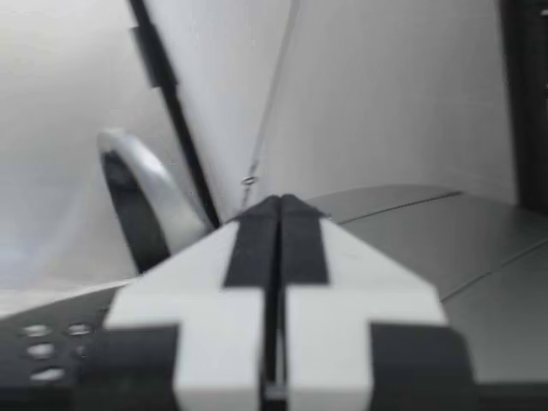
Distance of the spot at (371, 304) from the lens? 6.8 centimetres
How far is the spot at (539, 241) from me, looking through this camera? 24.0 centimetres
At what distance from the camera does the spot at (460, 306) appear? 20.4 centimetres
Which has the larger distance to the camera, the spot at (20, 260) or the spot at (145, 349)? The spot at (20, 260)
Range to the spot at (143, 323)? 6.6 centimetres
